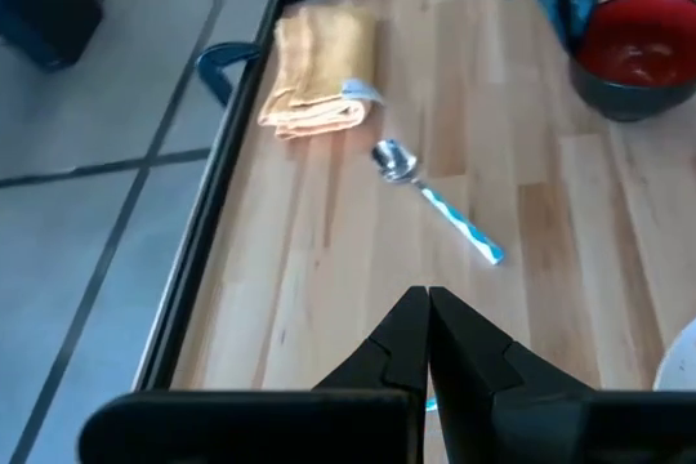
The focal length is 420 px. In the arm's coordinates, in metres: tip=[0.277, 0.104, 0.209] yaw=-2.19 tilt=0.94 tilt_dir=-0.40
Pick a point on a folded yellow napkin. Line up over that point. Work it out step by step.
Folded yellow napkin: pixel (324, 71)
Going straight down, the gripper lands at: (506, 426)
Gap right in the image ≈ -0.152 m
Gap up in the image ≈ 0.386 m
Image right, in the arm's axes = (cos(yaw), sin(yaw)) = (cos(-2.19), sin(-2.19)) = (-0.580, -0.814)
Image up, in the arm's axes = (-sin(yaw), cos(yaw)) = (0.814, -0.580)
Move = gap right × image right + gap up × image up = -0.152 × (-0.580, -0.814) + 0.386 × (0.814, -0.580) = (0.402, -0.100) m
Target = tip + move = (0.277, 0.104) + (0.402, -0.100) = (0.679, 0.004) m
Distance to move = √(0.402² + (-0.100)²) = 0.414 m
Lined up to begin with (within 0.02 m)? 0.414 ≥ 0.02, so no
